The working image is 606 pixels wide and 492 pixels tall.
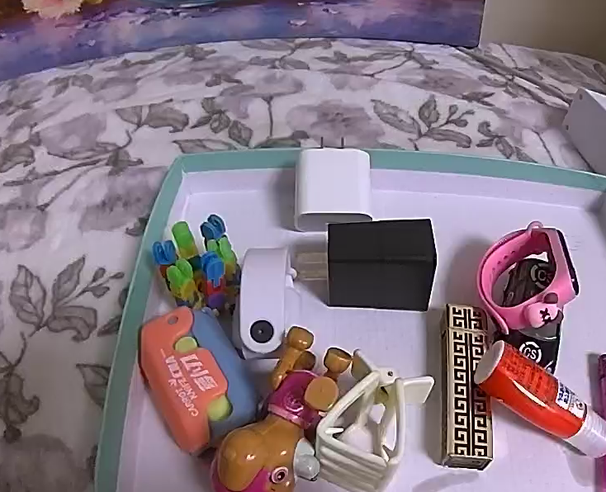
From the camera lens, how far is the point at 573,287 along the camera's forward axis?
0.691 feet

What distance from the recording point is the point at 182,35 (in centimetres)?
49.5

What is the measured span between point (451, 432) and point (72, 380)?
18.7 centimetres

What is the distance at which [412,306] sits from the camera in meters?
0.250

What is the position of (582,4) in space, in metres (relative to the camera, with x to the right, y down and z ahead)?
(0.325, -0.325, 0.513)

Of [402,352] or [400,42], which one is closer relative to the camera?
[402,352]

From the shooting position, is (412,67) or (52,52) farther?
(52,52)

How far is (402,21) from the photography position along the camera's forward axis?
48.4 centimetres

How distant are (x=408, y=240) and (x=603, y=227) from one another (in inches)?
6.81

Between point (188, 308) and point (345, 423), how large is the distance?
101mm

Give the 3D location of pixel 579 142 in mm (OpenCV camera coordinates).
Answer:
(222, -99, 373)

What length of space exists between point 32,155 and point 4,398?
0.726 feet

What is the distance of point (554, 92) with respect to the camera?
42.5 centimetres

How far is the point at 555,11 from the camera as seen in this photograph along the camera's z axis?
1.724 ft

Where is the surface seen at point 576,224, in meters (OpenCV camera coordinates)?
(0.181, -0.024, 0.309)

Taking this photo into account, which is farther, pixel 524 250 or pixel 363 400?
pixel 524 250

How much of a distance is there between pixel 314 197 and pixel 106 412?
0.498 feet

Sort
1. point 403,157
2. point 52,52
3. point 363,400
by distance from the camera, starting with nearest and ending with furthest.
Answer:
1. point 363,400
2. point 403,157
3. point 52,52

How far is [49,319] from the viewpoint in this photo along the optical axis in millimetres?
263

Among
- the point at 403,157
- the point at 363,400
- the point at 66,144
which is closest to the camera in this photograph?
the point at 363,400

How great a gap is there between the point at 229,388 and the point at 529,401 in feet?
0.415

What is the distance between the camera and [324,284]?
0.269 metres

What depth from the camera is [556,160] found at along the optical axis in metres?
0.361
